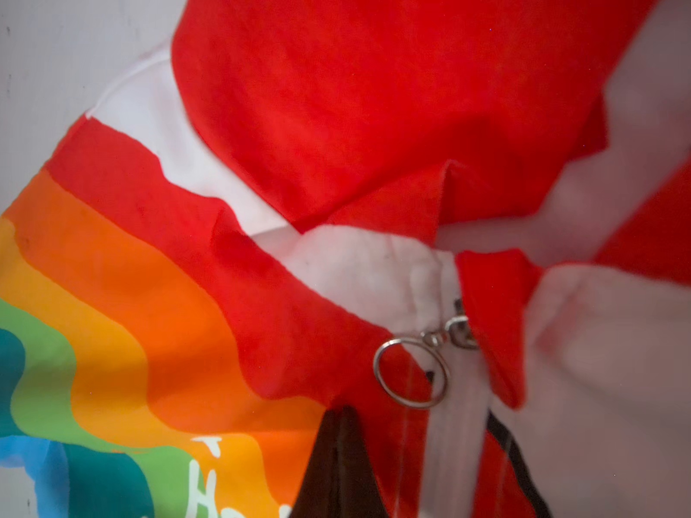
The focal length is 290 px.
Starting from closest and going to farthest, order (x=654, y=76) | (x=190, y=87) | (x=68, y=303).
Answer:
(x=654, y=76), (x=190, y=87), (x=68, y=303)

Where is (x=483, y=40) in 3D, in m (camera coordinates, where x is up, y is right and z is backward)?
(0.050, 0.034, -0.071)

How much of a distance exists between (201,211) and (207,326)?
0.040 metres

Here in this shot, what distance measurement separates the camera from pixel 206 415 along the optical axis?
104 mm

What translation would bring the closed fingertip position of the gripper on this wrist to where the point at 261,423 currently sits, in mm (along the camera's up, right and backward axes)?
(-2, -29, -5)

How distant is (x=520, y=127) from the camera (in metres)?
0.072

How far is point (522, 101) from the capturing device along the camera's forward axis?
0.232 feet

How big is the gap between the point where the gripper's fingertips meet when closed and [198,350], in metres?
0.060

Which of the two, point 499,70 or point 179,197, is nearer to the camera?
point 499,70

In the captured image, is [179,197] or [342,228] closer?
[342,228]

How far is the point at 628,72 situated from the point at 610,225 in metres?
0.032

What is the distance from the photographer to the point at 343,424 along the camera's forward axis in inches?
3.26

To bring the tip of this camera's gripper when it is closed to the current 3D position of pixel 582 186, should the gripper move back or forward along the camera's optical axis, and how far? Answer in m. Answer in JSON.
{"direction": "back", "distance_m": 0.024}

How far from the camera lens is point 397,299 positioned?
0.277ft

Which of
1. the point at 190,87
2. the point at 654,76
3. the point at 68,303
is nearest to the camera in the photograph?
the point at 654,76

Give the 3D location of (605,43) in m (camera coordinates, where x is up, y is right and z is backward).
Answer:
(0.046, 0.059, -0.066)

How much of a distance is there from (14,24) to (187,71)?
183mm

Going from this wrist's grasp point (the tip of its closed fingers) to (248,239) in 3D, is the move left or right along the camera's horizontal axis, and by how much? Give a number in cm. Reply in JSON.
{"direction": "left", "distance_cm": 3.5}

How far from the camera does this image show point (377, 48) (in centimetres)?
8.0

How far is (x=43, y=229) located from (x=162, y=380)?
0.284 ft

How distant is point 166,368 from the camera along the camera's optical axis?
0.112 m

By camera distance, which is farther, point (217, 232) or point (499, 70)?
point (217, 232)

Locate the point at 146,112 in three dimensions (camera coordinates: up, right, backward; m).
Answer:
(0.054, -0.078, -0.114)

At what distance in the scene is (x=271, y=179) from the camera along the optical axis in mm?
95

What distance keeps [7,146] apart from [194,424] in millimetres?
225

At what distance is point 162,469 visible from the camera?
13.0 cm

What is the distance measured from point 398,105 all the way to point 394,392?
0.254ft
